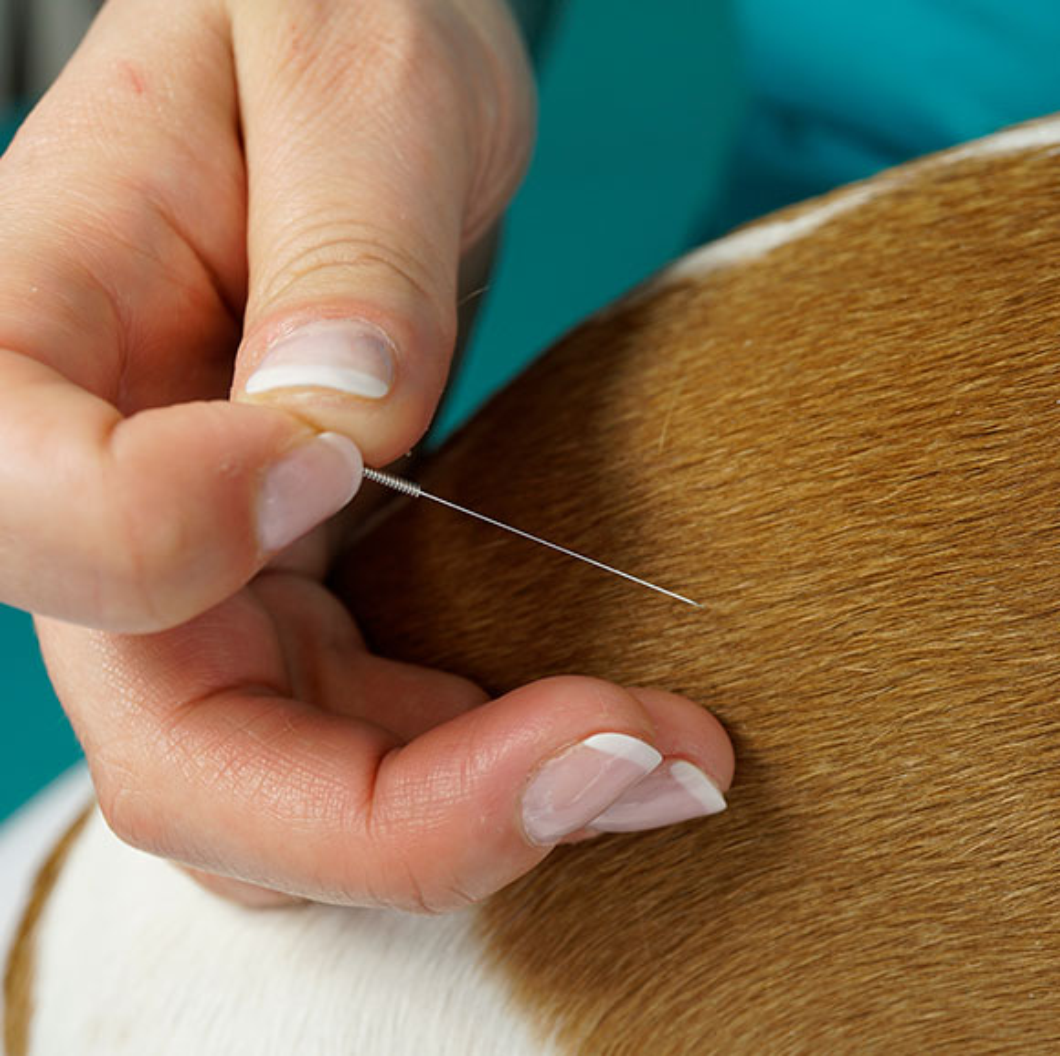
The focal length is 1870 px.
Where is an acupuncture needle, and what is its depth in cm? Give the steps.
Location: (477, 516)
Edge pixels: (364, 472), (700, 607)
Span in pixels = √((700 − 364)² + (607 − 472)²) = 362 px
Real span ≈ 3.1 cm
Depth = focal length × real span / span in pixels = 1870 × 3.1 / 362 = 16.0 cm
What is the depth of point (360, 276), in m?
0.154
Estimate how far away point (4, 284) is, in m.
0.152
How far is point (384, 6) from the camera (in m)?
0.178
